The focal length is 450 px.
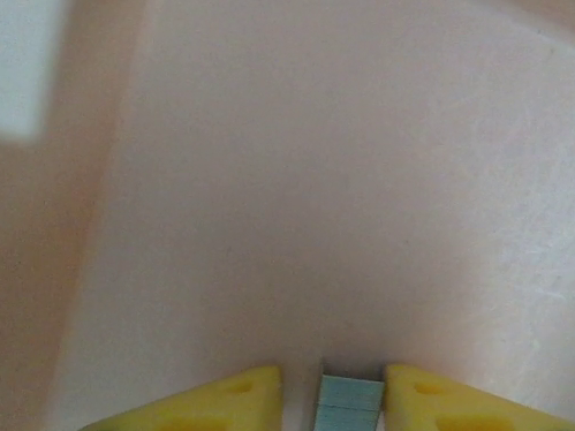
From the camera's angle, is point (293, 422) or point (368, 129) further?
point (293, 422)

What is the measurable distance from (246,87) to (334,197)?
24 millimetres

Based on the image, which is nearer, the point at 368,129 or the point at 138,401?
the point at 368,129

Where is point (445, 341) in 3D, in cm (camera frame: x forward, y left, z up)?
(8.7, -3.1, -2.5)

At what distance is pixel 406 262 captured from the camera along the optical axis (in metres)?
0.083

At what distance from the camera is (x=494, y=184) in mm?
77

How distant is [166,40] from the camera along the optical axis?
0.247ft

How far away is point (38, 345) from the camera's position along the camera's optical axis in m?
0.093

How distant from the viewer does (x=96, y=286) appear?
9.0 cm

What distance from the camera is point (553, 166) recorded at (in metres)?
0.075

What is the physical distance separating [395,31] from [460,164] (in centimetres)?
2.5

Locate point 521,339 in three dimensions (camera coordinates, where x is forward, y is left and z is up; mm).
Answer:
(85, -46, -25)

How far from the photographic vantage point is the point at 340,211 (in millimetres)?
81

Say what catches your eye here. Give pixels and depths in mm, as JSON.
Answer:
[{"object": "salmon-pink tray", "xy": [390, 173], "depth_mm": 78}]

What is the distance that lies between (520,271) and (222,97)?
0.062m

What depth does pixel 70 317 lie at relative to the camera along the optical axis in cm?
9.2

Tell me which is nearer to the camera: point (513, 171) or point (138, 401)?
point (513, 171)
